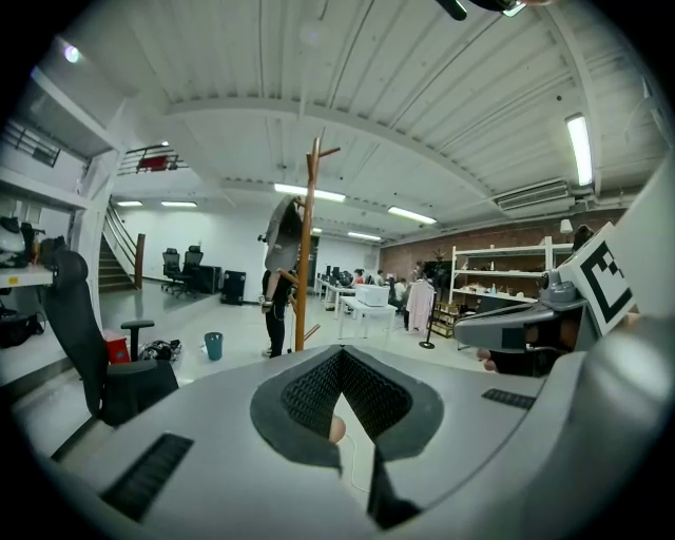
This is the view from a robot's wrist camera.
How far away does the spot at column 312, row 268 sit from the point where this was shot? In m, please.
5.58 m
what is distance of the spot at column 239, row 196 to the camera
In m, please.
3.43 m
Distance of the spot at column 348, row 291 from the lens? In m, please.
3.68 m
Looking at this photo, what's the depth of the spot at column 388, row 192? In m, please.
2.96 m
